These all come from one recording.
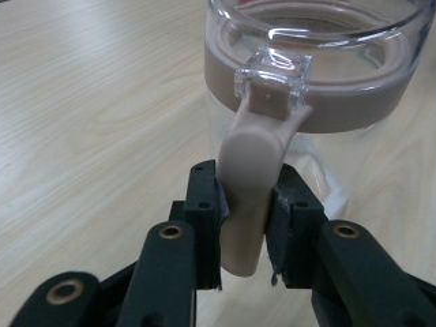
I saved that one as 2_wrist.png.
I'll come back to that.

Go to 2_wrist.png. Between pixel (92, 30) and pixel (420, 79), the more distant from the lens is pixel (92, 30).
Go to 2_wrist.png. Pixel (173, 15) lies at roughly 36.6 cm from the camera.
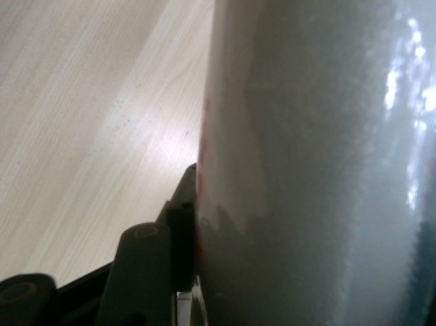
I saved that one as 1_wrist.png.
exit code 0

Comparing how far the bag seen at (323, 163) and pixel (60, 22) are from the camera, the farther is pixel (60, 22).
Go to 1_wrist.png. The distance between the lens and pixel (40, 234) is 22.7 cm.
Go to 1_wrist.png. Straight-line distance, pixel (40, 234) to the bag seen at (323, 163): 23.4 cm.
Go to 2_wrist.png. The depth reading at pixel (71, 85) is 26.1 cm.
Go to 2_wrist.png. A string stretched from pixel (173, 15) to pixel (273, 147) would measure 34.2 cm.
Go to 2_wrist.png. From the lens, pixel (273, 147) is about 8.3 cm away.
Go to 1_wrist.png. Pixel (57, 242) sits 24.7 cm from the camera.
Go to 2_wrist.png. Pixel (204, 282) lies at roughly 8.0 cm from the camera.
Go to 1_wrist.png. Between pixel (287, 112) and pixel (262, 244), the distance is 2.8 cm.
